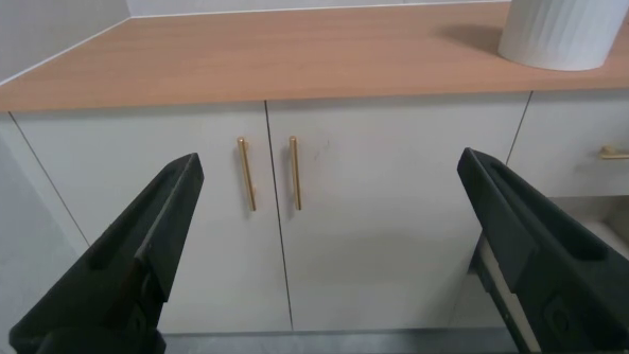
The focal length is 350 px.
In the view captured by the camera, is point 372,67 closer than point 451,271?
Yes

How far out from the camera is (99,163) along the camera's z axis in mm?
549

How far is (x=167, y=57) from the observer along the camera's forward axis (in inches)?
24.43

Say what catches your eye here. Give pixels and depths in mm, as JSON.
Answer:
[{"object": "holder", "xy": [562, 25], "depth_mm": 489}, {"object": "cabinet doors", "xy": [394, 216], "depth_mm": 663}]

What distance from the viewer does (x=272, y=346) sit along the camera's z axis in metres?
0.996

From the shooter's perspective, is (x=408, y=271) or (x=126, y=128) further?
(x=408, y=271)

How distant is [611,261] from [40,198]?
757mm

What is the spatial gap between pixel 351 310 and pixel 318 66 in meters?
0.604

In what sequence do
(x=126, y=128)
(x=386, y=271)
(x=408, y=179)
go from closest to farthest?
(x=126, y=128) < (x=408, y=179) < (x=386, y=271)

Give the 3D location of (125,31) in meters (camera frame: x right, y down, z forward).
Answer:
(-0.464, -0.358, 0.829)

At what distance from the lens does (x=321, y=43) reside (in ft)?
2.224

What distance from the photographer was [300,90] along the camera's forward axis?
48.3 cm

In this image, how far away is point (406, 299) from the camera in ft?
2.772

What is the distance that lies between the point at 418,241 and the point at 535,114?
1.026 feet

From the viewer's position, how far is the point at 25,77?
1.817 ft

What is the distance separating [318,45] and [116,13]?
589mm

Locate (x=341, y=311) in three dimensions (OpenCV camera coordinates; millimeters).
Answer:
(65, 337, 868)

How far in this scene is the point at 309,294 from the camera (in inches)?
32.04
